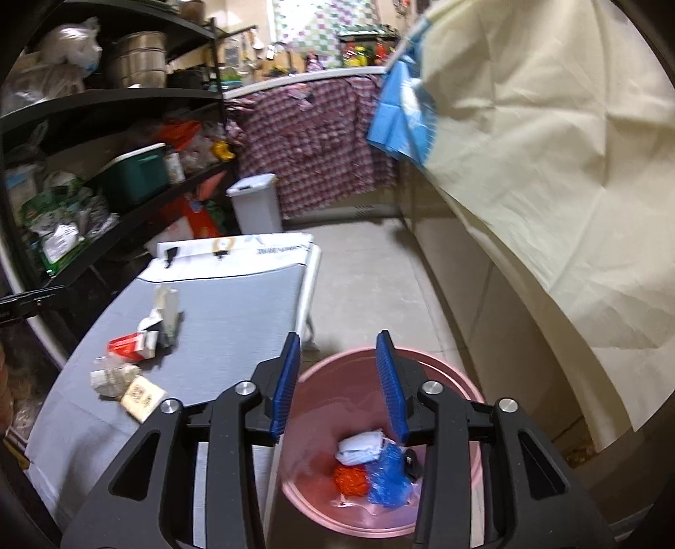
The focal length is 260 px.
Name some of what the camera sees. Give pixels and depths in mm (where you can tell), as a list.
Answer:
- cream cloth (549, 169)
- tan cardboard (141, 397): 221 mm
- pink bin (464, 389)
- blue wrapper (388, 477): 325 mm
- white lidded bin (255, 203): 1102 mm

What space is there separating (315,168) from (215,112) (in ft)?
2.04

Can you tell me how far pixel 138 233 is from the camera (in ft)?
2.23

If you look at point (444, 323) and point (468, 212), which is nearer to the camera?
point (468, 212)

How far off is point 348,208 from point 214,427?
1.40 meters

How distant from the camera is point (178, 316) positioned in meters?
0.39

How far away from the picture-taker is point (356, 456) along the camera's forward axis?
1.224 feet

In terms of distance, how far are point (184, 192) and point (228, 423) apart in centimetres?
94.3

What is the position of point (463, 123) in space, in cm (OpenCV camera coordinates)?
(20.0, -24.3, 32.0)

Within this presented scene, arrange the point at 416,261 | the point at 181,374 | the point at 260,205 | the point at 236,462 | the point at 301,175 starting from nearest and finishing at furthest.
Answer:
the point at 236,462, the point at 181,374, the point at 416,261, the point at 260,205, the point at 301,175

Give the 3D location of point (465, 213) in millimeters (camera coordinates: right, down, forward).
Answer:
(191, -94, 343)

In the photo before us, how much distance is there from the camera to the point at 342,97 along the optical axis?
1010mm

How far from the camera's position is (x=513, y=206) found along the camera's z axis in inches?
8.64

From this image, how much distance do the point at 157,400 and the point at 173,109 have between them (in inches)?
46.49

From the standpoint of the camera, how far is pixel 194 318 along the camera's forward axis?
14.96 inches

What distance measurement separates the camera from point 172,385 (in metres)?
0.27

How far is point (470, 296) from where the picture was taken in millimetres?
496

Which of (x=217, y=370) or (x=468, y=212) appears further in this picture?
(x=468, y=212)
